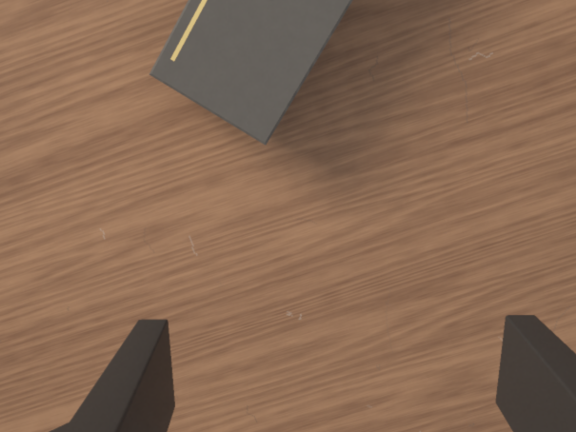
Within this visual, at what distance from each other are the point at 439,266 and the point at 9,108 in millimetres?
180

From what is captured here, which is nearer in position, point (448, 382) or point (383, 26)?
point (383, 26)

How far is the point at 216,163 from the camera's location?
8.22 inches

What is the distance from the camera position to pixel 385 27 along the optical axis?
0.196 m

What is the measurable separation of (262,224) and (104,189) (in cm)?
6.4

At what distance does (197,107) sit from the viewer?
8.02 inches

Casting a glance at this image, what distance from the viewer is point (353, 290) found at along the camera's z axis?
22.1 centimetres

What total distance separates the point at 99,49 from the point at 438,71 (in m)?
0.127

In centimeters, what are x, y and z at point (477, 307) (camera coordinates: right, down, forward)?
(7.9, 3.8, 22.3)

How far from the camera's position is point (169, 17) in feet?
0.642

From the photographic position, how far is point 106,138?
0.207 metres

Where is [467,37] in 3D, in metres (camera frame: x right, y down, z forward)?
(0.067, -0.066, 0.196)

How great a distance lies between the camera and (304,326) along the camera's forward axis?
0.226 meters

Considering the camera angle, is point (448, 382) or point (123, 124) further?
point (448, 382)

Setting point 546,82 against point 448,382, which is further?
point 448,382

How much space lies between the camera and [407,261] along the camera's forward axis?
218mm

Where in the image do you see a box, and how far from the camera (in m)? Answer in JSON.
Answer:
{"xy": [250, 48], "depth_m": 0.174}

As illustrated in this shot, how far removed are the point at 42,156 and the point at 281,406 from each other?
145 mm
